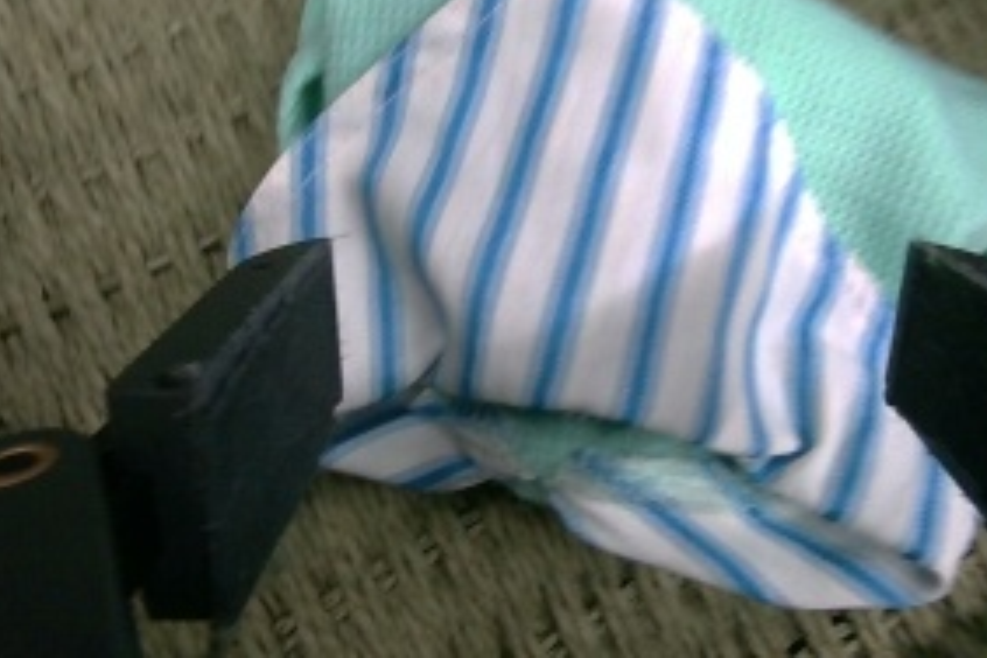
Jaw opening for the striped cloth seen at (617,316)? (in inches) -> 4.1 inches
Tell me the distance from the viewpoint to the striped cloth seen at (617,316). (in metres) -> 0.142 metres
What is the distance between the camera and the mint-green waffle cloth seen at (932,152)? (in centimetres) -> 15.7 centimetres
